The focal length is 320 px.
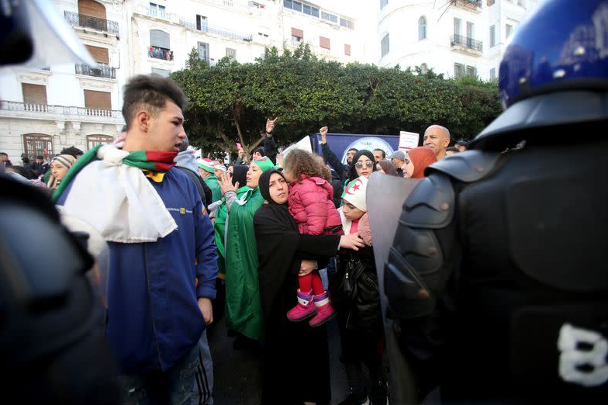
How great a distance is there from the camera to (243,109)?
14.2m

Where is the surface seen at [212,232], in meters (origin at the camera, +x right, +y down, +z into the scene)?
(-0.63, 0.20, 2.21)

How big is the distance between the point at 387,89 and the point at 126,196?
13941 millimetres

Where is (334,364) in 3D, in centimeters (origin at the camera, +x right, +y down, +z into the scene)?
(31, 162, 326)

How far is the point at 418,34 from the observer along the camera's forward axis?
24852 millimetres

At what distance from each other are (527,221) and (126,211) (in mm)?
1661

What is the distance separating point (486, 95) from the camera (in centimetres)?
1562

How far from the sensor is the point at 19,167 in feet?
17.0

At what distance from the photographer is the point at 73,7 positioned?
2501cm

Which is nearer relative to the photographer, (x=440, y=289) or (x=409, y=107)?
(x=440, y=289)

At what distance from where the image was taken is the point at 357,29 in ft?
137

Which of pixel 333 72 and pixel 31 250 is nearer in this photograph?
pixel 31 250

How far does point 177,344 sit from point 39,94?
30086 millimetres

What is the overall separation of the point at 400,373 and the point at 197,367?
4.55 ft

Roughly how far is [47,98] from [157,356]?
98.0 ft

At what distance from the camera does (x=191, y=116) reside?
14.6 meters

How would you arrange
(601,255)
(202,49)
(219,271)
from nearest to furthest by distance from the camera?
(601,255) → (219,271) → (202,49)

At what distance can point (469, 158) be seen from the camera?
1.07 metres

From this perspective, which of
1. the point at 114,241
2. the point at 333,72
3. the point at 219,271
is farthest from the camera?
the point at 333,72

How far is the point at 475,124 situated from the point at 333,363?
15.7 m

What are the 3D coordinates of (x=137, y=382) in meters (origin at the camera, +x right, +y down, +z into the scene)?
(-0.88, 0.95, 1.72)

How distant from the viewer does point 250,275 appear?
282 cm

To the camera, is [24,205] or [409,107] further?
[409,107]
